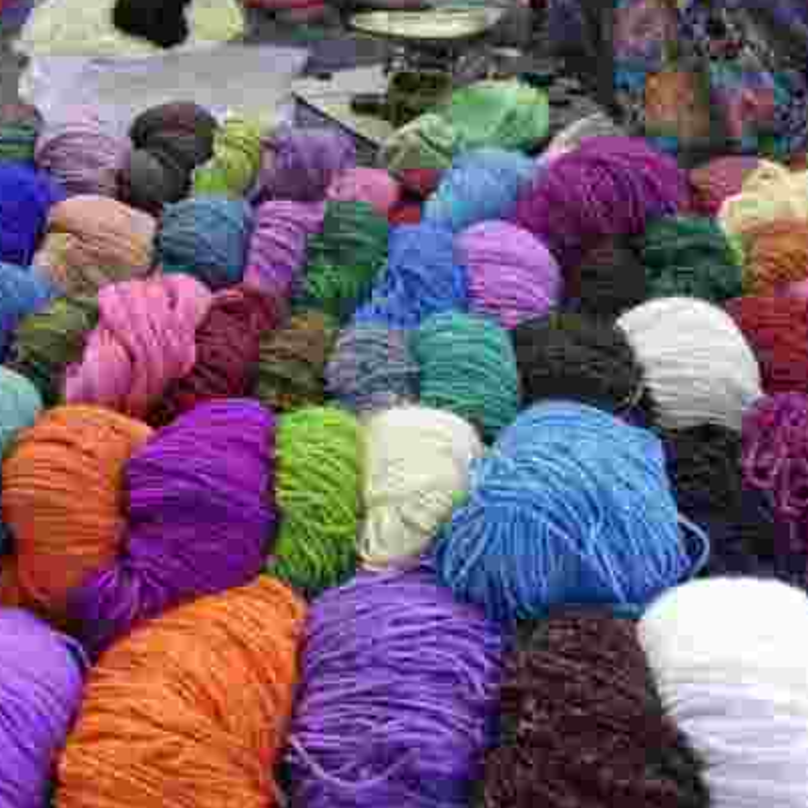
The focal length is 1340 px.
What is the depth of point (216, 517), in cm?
82.3
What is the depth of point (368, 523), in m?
0.838
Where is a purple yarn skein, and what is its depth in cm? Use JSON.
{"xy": [187, 519], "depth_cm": 82.3}
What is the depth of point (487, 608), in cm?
79.2
